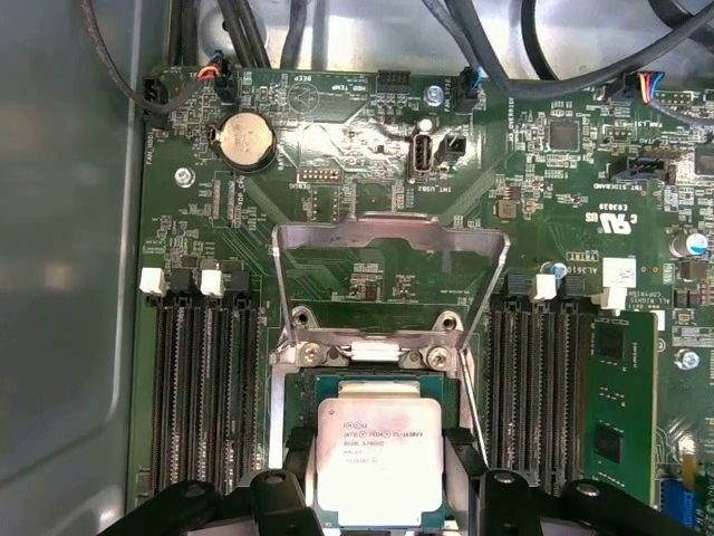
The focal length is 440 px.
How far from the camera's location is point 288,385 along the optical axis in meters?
0.16

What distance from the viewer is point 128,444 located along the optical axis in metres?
0.17

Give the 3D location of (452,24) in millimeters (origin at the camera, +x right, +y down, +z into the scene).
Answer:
(29, -73, 129)

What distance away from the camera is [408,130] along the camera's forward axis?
0.562 feet

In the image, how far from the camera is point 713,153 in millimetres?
173

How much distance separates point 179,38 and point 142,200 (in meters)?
0.07

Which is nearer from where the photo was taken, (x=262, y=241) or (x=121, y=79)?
(x=121, y=79)

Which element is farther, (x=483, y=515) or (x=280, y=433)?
(x=280, y=433)

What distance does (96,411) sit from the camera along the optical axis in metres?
0.15

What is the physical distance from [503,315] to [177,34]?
175 mm

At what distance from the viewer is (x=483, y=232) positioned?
0.12 m

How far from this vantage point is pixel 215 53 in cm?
15.4

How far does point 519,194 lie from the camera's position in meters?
0.17

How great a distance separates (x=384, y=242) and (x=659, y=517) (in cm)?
11.3

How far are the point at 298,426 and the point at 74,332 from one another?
81 mm

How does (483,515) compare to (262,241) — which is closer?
(483,515)

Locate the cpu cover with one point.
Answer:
(391,228)

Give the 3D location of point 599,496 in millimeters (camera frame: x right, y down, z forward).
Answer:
(57, 52, 102)
